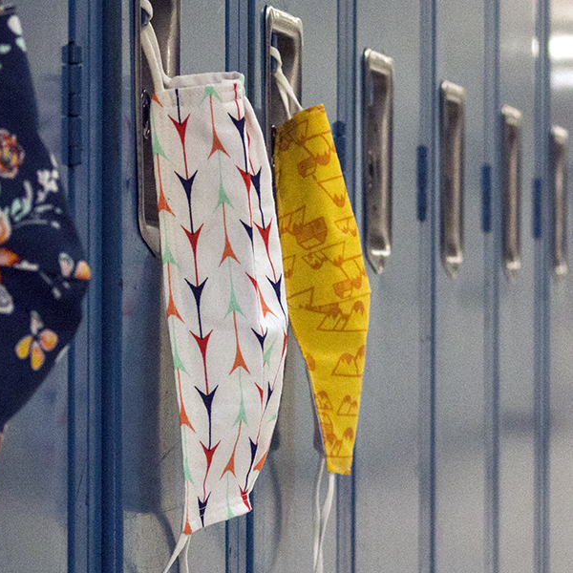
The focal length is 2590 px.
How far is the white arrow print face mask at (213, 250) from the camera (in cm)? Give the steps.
Edges: (149, 0), (174, 562)
True span: about 31.2 cm
Span in the image = sqrt((174 - 149)^2 + (562 - 0)^2) = 563 px
Distance from the camera = focal length * true span / span in the image = 2590 * 31.2 / 563 = 143.5 cm
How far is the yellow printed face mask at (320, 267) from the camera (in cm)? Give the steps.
Edges: (306, 109), (348, 475)
True span: about 21.6 cm
Span in the image = sqrt((348 - 306)^2 + (475 - 109)^2) = 368 px
Distance from the camera = focal length * true span / span in the image = 2590 * 21.6 / 368 = 152.0 cm
